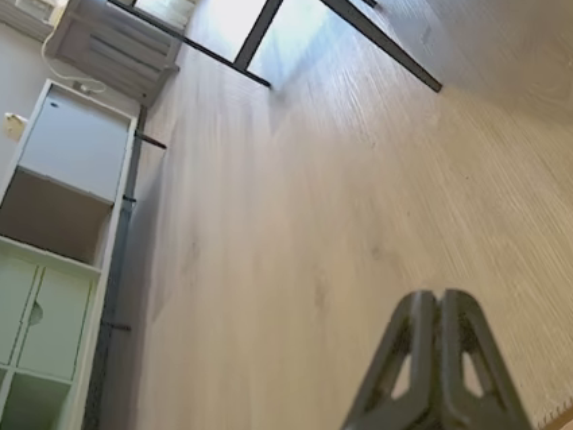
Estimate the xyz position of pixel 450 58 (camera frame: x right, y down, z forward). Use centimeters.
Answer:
(27.3, -26.3, 107.9)

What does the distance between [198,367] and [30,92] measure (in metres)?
2.385

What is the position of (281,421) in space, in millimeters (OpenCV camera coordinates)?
(-5, 347, 1152)

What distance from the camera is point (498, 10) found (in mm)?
1001

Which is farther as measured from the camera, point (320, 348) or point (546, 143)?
point (320, 348)

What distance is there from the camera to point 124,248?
303.4cm

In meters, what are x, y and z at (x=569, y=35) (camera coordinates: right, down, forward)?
(0.366, -0.235, 0.810)

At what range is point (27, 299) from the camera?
2.015 metres

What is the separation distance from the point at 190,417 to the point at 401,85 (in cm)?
87.1

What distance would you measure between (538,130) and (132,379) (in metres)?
1.630

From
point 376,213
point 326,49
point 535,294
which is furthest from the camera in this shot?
point 326,49

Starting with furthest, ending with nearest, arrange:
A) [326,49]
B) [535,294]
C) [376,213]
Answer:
[326,49]
[376,213]
[535,294]

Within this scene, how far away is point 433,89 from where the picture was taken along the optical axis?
107.8cm

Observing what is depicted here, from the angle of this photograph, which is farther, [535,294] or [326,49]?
[326,49]

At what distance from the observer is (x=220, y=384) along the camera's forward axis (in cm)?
147.0

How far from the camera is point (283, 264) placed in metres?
1.396

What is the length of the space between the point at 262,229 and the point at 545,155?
90.5 centimetres

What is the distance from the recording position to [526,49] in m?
0.892

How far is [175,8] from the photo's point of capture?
12.728 feet

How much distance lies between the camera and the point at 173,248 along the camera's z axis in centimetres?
230.4

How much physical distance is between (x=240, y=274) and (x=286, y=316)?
352 millimetres

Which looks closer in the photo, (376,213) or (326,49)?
(376,213)

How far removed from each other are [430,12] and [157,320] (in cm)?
130.6
